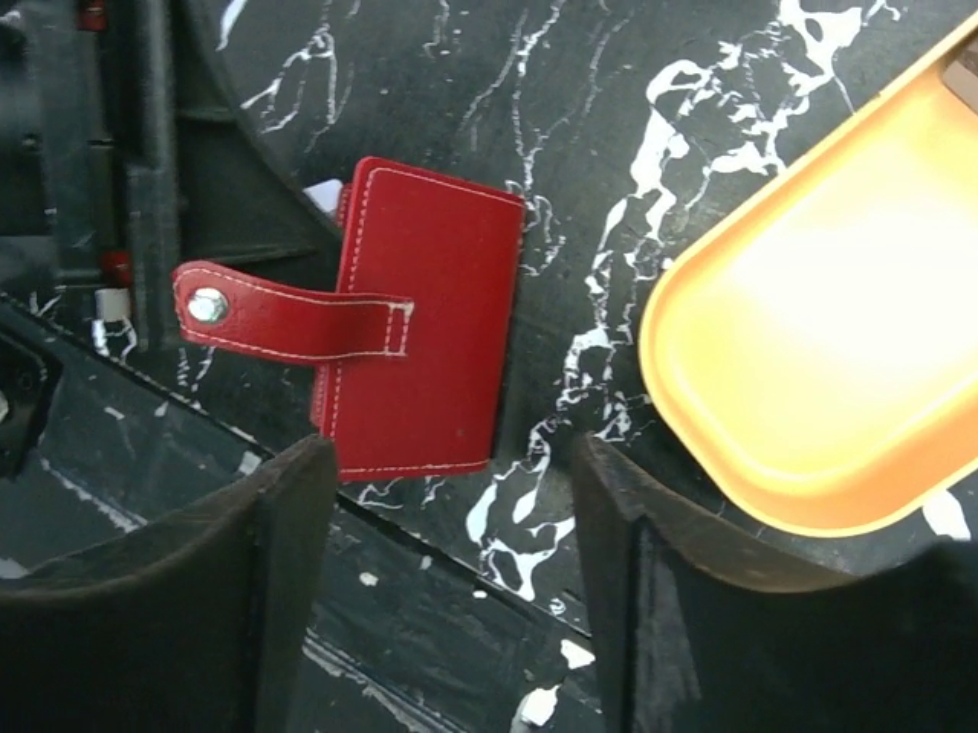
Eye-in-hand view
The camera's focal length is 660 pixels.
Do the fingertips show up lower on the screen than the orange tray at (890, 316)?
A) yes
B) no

A

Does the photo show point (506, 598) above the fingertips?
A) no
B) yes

A

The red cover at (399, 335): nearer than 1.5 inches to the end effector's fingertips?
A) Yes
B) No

B

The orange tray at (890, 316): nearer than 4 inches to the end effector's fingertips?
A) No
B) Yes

A

